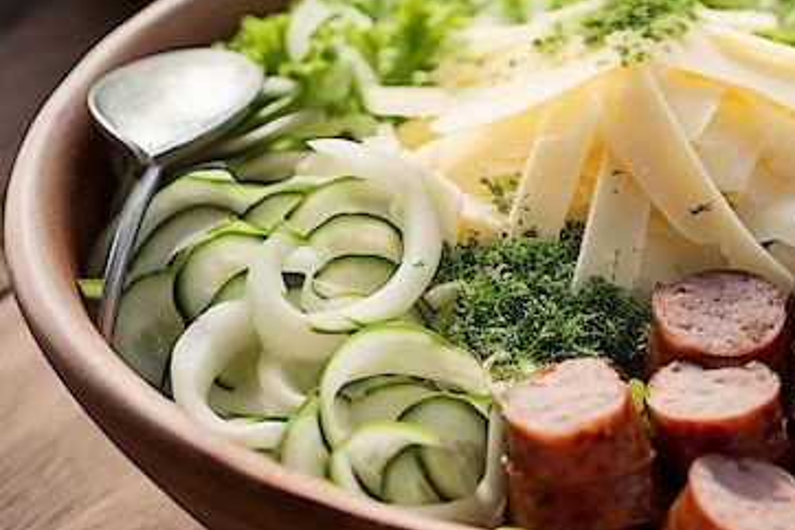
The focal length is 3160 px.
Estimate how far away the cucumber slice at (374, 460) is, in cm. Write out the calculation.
Endpoints: (337, 447), (439, 447)
Physical size ~ 2.2 cm
Size in pixels = 439 - 337 = 102 px
Depth = focal length * physical size / size in pixels = 3160 * 2.2 / 102 = 68.2 cm
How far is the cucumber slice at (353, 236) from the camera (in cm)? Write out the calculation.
Endpoints: (304, 237), (402, 240)
Physical size ~ 2.3 cm
Size in pixels = sqrt((402 - 304)**2 + (240 - 237)**2) = 98 px
Depth = focal length * physical size / size in pixels = 3160 * 2.3 / 98 = 74.2 cm
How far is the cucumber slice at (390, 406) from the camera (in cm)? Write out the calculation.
Endpoints: (348, 407), (433, 391)
Physical size ~ 1.9 cm
Size in pixels = sqrt((433 - 348)**2 + (407 - 391)**2) = 86 px
Depth = focal length * physical size / size in pixels = 3160 * 1.9 / 86 = 69.8 cm
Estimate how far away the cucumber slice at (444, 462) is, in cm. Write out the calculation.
Endpoints: (428, 396), (473, 492)
Physical size ~ 2.4 cm
Size in pixels = sqrt((473 - 428)**2 + (492 - 396)**2) = 106 px
Depth = focal length * physical size / size in pixels = 3160 * 2.4 / 106 = 71.5 cm
